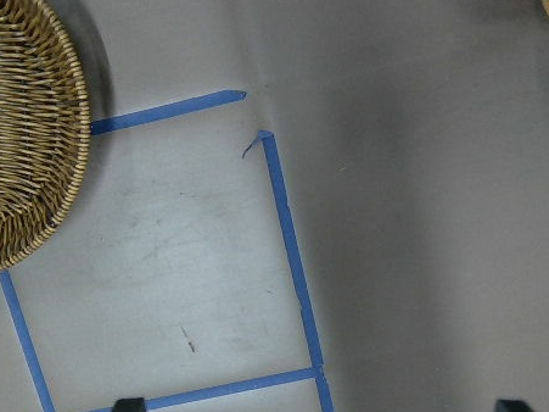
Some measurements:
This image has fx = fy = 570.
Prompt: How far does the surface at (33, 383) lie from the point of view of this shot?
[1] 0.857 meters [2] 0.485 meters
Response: [2] 0.485 meters

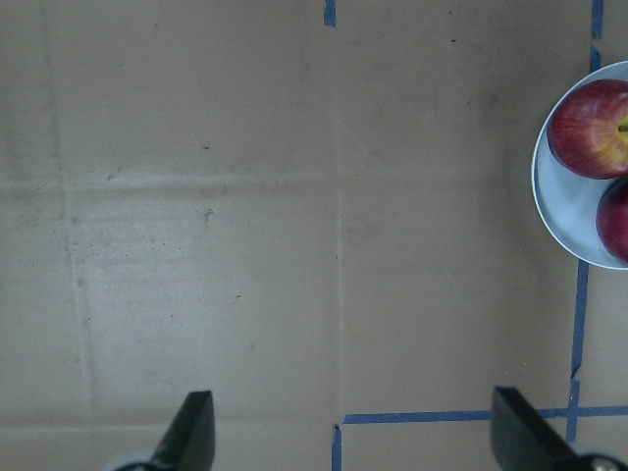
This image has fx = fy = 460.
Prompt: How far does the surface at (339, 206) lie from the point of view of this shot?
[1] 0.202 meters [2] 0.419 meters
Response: [2] 0.419 meters

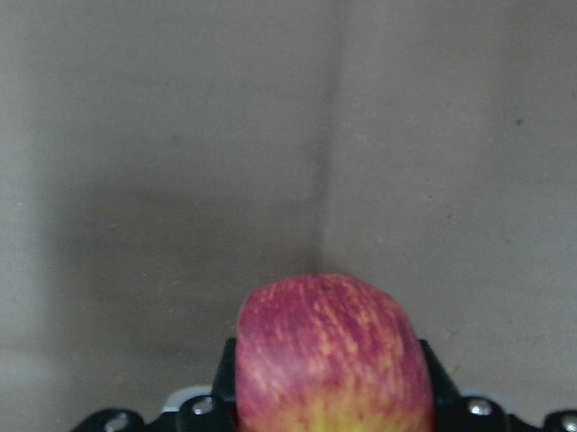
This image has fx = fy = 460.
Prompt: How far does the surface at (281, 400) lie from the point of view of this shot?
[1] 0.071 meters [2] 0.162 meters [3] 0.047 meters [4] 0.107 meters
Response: [4] 0.107 meters

